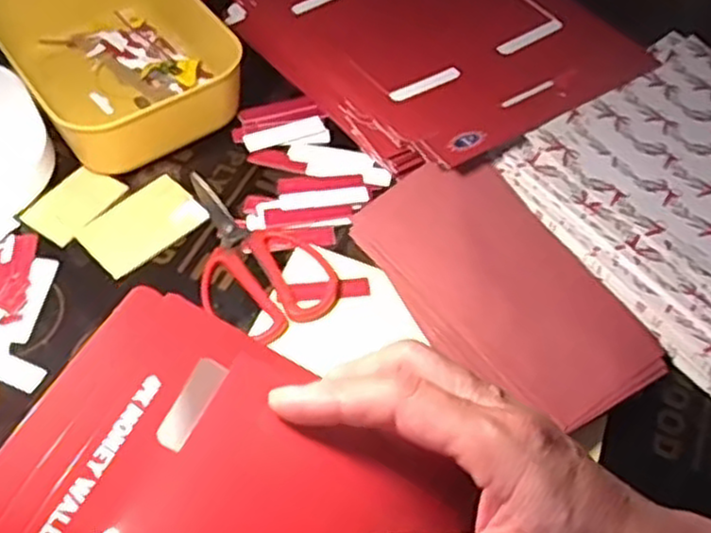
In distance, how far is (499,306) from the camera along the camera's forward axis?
0.453 meters

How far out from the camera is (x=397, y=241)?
474 mm

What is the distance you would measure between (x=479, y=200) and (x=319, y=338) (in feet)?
0.466

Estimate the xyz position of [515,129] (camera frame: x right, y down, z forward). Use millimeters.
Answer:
(109, -94, 513)

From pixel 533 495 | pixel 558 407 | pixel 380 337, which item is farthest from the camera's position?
pixel 380 337

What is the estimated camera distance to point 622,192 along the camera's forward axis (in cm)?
48.7

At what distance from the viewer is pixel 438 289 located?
0.456 metres

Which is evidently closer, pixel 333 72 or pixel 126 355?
pixel 126 355

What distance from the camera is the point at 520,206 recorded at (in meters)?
0.493

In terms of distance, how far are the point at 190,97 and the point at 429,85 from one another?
168 mm

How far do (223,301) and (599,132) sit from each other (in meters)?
0.281

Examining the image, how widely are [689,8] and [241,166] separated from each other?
3.751 feet

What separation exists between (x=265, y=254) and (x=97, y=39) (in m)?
0.261

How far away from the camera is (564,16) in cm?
58.6

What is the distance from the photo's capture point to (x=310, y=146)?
0.552 metres

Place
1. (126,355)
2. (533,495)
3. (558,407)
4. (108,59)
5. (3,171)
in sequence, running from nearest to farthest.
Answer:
(533,495)
(126,355)
(558,407)
(3,171)
(108,59)

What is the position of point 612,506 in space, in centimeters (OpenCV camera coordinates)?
(9.6, 9.0, 27.8)

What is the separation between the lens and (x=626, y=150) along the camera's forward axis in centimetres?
51.3

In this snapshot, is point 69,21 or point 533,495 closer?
point 533,495

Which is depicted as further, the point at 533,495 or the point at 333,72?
the point at 333,72

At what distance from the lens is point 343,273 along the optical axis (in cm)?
48.5

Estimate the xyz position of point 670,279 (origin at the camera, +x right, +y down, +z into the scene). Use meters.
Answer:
(0.189, 0.008, 0.448)

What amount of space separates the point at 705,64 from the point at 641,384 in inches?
11.25
